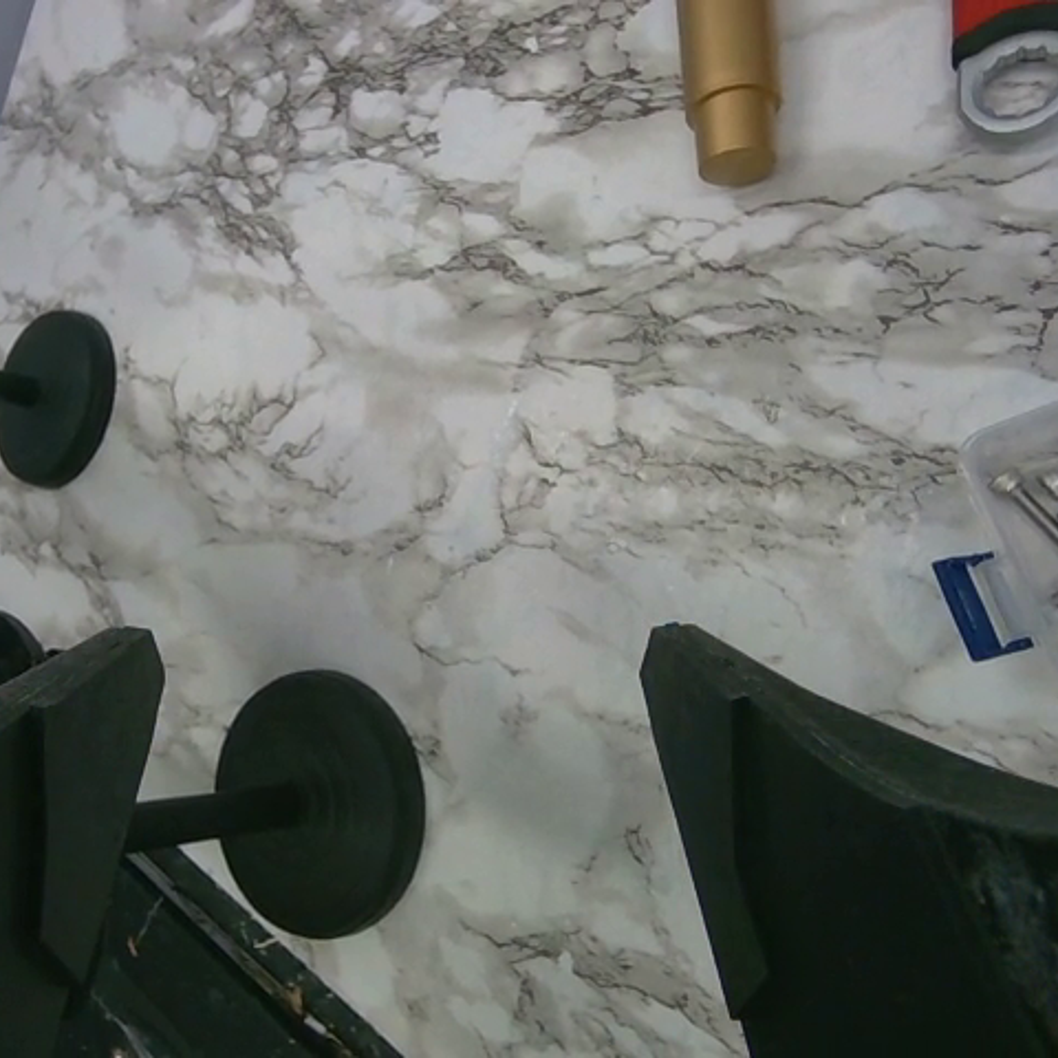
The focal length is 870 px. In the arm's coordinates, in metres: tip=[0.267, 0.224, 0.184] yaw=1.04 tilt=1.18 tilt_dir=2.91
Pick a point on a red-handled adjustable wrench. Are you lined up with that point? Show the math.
Red-handled adjustable wrench: pixel (999, 34)
Where the gripper would land if lowered straight down: (716, 679)
Error right in the image ≈ 0.104 m
Error up in the image ≈ 0.179 m
Image right, in the arm's axes = (cos(yaw), sin(yaw)) = (cos(1.04), sin(1.04)) = (0.506, 0.862)
Image up, in the arm's axes = (-sin(yaw), cos(yaw)) = (-0.862, 0.506)
Move = error right × image right + error up × image up = 0.104 × (0.506, 0.862) + 0.179 × (-0.862, 0.506) = (-0.102, 0.180) m
Goal = tip + move = (0.267, 0.224) + (-0.102, 0.180) = (0.165, 0.404) m
Distance to move = √((-0.102)² + 0.180²) = 0.207 m
Lined up (within 0.02 m)? 0.207 ≥ 0.02, so no
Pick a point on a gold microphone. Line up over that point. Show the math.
Gold microphone: pixel (726, 34)
Where the gripper would land if lowered straight down: (716, 679)
Error right in the image ≈ 0.032 m
Error up in the image ≈ 0.204 m
Image right, in the arm's axes = (cos(yaw), sin(yaw)) = (cos(1.04), sin(1.04)) = (0.506, 0.862)
Image up, in the arm's axes = (-sin(yaw), cos(yaw)) = (-0.862, 0.506)
Move = error right × image right + error up × image up = 0.032 × (0.506, 0.862) + 0.204 × (-0.862, 0.506) = (-0.160, 0.131) m
Goal = tip + move = (0.267, 0.224) + (-0.160, 0.131) = (0.107, 0.355) m
Distance to move = √((-0.160)² + 0.131²) = 0.207 m
Lined up to begin with (within 0.02 m)? 0.207 ≥ 0.02, so no
